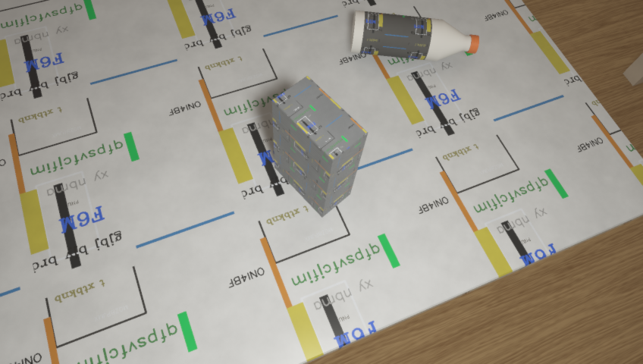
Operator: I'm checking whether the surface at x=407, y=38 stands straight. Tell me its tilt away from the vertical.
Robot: Approx. 45°.
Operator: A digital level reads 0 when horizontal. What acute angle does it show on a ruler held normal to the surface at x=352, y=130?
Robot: Approx. 90°.
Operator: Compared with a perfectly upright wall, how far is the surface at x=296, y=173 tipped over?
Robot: Approx. 0°.
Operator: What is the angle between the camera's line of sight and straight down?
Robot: Approx. 26°.
